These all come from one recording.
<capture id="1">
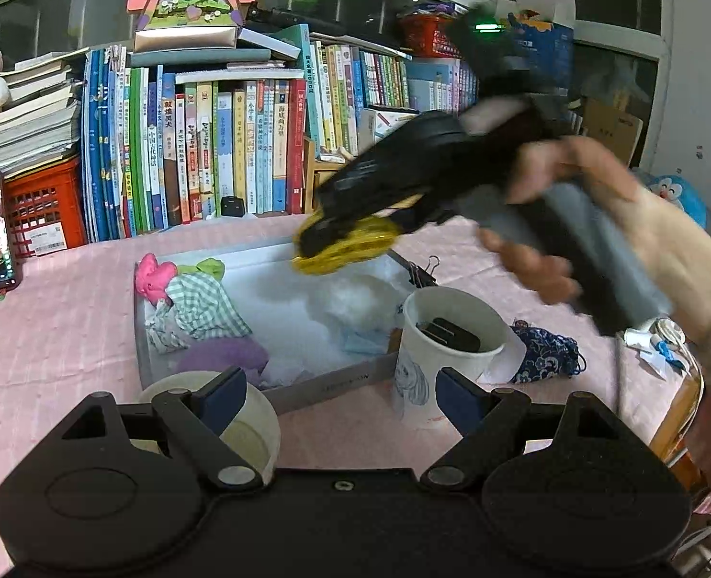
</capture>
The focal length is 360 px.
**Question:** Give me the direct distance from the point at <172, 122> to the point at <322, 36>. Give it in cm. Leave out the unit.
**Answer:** 29.1

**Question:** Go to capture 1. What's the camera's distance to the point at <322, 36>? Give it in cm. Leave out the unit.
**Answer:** 49.7

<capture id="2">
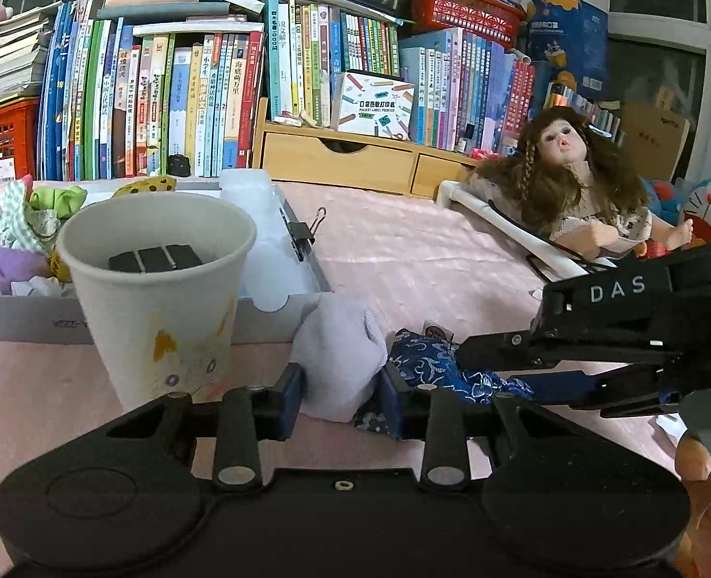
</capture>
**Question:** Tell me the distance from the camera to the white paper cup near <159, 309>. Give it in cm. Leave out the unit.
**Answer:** 9.4

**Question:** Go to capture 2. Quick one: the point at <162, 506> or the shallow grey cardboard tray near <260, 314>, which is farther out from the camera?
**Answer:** shallow grey cardboard tray near <260, 314>

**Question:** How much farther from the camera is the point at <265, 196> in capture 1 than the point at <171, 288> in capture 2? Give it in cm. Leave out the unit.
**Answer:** 49.0

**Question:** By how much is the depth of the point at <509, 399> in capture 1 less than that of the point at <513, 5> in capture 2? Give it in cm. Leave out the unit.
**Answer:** 38.7

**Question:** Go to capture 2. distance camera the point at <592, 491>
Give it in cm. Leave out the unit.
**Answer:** 4.7

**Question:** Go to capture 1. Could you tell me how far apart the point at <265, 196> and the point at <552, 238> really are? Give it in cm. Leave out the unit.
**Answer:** 53.0

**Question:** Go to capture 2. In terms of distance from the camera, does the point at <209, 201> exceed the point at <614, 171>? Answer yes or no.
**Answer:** No

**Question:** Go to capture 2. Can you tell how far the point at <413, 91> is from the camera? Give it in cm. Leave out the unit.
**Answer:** 50.7

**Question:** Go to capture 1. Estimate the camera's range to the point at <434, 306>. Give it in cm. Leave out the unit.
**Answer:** 26.0

